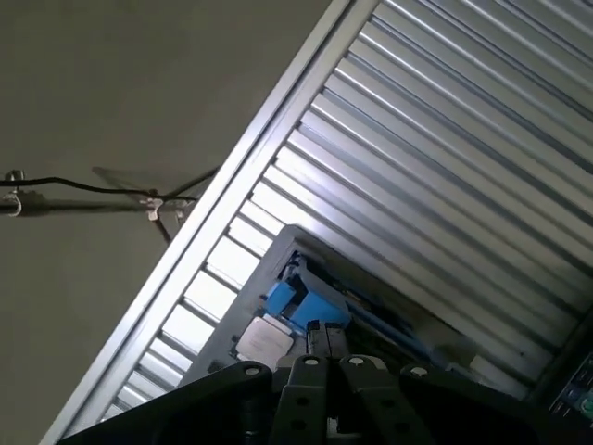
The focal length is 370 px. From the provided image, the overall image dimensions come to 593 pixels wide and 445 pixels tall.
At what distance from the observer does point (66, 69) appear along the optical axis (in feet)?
3.670

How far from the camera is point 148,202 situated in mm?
1138

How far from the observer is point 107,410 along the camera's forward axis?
35.2 centimetres

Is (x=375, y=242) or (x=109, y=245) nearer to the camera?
(x=375, y=242)

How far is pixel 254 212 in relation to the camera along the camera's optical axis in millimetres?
345

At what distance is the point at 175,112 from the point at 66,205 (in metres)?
0.461

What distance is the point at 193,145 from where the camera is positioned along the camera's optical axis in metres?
1.114

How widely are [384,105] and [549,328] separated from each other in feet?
0.859

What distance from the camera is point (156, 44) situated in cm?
111.4

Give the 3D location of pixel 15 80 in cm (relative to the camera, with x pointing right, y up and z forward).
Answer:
(-86.8, 45.6, 112.2)

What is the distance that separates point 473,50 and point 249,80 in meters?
0.870

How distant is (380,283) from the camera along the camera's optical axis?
0.340 m

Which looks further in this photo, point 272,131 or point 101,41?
point 101,41

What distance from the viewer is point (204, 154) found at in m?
1.112

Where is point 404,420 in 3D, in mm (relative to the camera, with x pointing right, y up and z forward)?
(22, -40, 75)

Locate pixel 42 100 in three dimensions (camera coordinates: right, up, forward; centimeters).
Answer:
(-78.6, 39.3, 112.3)

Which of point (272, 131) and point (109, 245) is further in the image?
point (109, 245)

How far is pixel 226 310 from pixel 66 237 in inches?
41.44

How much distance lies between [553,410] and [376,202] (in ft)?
0.797

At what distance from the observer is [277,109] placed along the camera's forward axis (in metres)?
0.345

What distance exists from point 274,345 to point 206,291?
0.270 ft
